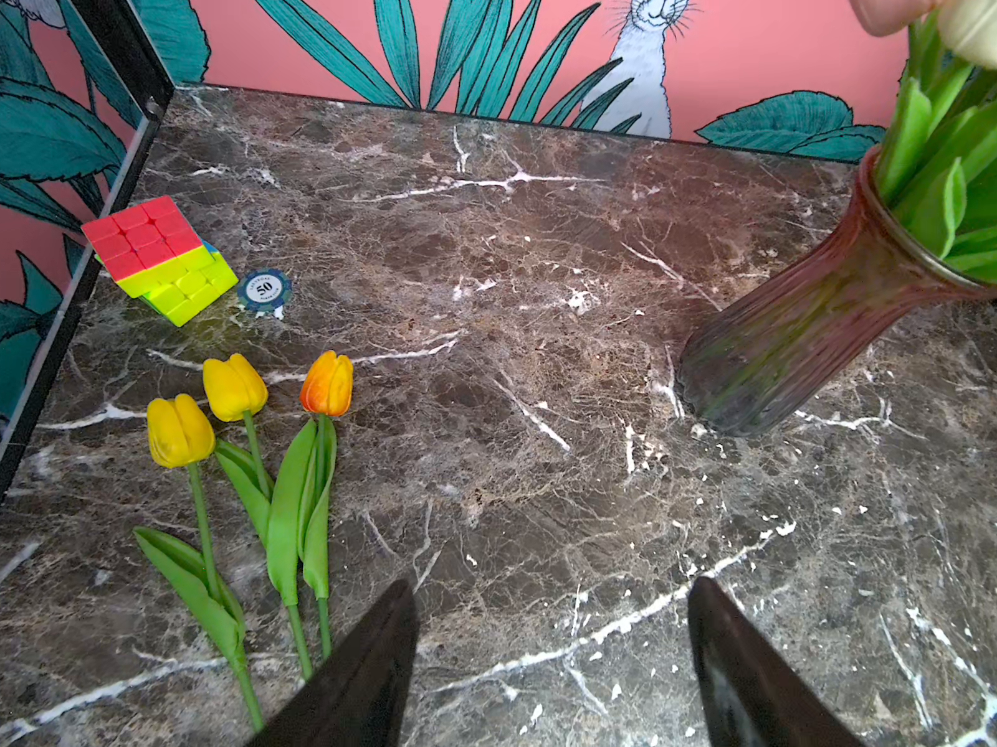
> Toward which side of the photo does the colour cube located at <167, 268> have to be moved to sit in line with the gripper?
right
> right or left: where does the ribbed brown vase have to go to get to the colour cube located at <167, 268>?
left
